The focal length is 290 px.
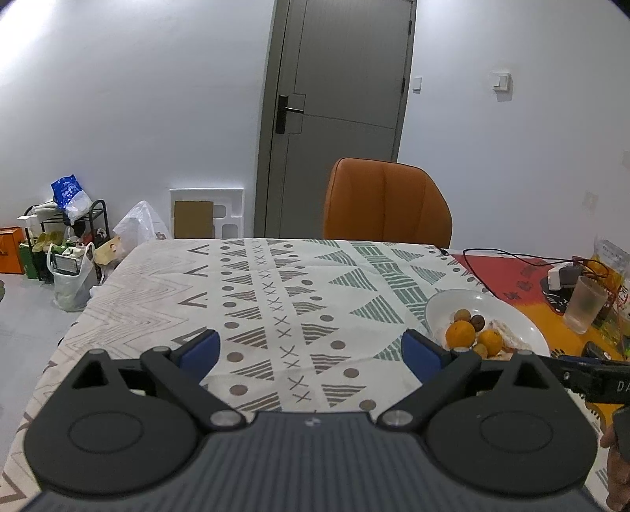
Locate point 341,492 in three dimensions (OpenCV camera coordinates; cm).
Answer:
(0.5, 3.9, 3.9)

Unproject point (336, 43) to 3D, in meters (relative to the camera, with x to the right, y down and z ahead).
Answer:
(0.145, -1.313, 1.387)

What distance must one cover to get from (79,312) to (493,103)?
2.350 metres

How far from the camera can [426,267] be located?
571 mm

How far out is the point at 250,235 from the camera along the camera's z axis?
5.971ft

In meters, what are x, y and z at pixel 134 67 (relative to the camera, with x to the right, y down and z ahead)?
(-1.031, -1.136, 1.177)

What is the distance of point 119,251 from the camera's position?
1.440 meters

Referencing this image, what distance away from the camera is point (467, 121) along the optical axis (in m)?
1.124

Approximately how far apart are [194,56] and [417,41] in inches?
53.75

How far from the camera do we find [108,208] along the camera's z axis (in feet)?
4.987

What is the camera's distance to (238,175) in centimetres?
165.7

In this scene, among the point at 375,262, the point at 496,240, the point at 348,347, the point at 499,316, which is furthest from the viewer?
the point at 496,240

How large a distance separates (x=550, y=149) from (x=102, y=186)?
227.8 cm

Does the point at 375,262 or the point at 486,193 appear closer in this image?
the point at 375,262

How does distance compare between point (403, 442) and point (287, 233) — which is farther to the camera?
point (287, 233)

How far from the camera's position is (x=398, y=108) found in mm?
1649

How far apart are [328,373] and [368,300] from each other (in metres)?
0.162

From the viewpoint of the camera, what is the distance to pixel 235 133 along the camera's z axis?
1538mm

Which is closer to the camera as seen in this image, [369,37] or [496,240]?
[496,240]

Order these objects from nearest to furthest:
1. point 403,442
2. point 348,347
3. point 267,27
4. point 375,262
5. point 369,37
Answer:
point 403,442 < point 348,347 < point 375,262 < point 267,27 < point 369,37

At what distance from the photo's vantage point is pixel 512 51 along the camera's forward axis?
74.3 cm

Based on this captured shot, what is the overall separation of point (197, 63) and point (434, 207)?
4.801 ft

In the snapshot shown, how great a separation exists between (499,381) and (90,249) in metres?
1.814
